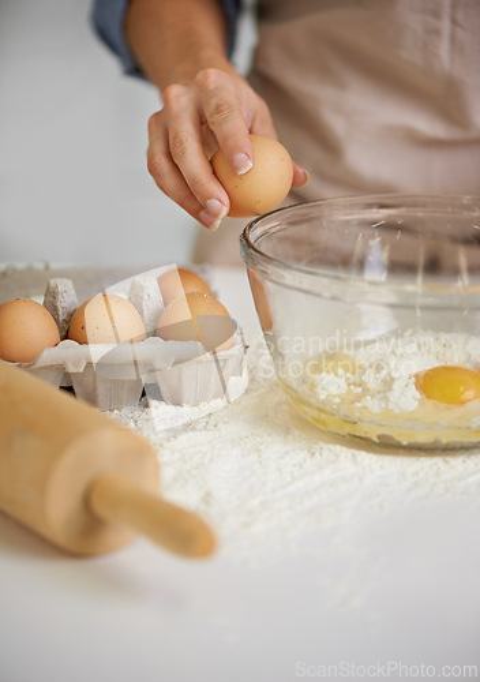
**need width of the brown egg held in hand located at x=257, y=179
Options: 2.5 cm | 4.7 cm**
4.7 cm

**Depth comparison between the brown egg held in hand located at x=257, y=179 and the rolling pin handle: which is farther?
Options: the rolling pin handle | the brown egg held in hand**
the brown egg held in hand

